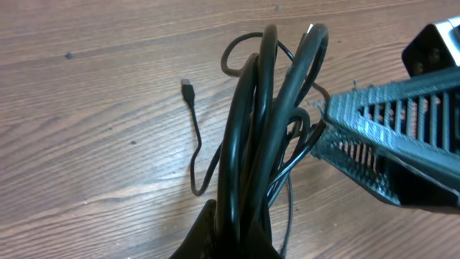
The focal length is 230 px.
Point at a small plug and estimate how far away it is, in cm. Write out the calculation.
Position in the image: (187, 87)
Edge pixels: (184, 79), (191, 106)
Apparent span = sqrt((191 - 184)^2 + (106 - 79)^2) = 28 px
True span ≈ 4.4 cm
Distance from the camera = focal length * true span / apparent span = 230 * 4.4 / 28 = 36.1 cm
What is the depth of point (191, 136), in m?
0.34
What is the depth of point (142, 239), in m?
0.29
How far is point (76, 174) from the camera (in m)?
0.30
